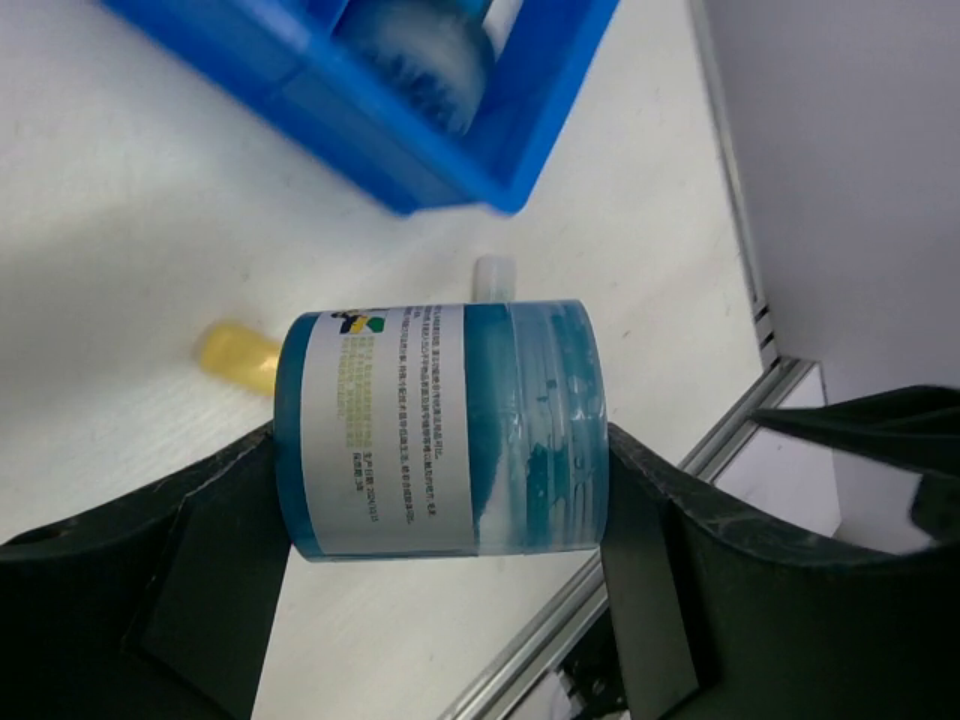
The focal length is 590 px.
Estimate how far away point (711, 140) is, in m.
0.441
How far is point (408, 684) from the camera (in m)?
0.343
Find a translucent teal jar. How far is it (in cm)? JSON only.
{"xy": [534, 480], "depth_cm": 12.1}
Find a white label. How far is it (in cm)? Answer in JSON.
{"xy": [384, 378], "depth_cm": 12.3}
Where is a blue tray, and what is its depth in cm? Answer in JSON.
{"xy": [275, 53], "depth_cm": 19.5}
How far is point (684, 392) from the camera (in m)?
0.465
